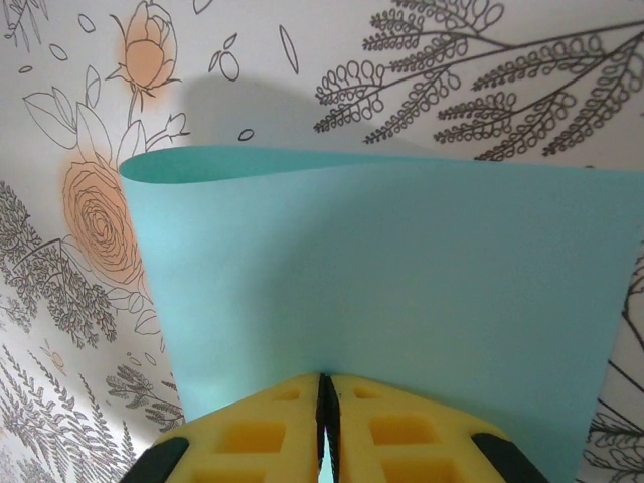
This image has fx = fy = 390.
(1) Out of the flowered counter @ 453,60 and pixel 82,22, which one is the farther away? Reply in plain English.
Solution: Pixel 82,22 is further away.
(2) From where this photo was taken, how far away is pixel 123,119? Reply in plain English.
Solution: The depth is 99mm.
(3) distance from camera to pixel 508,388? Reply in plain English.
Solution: I'd say 70mm.
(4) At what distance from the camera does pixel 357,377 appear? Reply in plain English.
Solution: Its depth is about 85mm.
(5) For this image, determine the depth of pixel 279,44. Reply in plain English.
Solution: 71mm.
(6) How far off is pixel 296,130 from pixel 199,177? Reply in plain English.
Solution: approx 25mm
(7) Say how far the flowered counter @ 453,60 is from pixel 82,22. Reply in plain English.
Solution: 91mm or so.
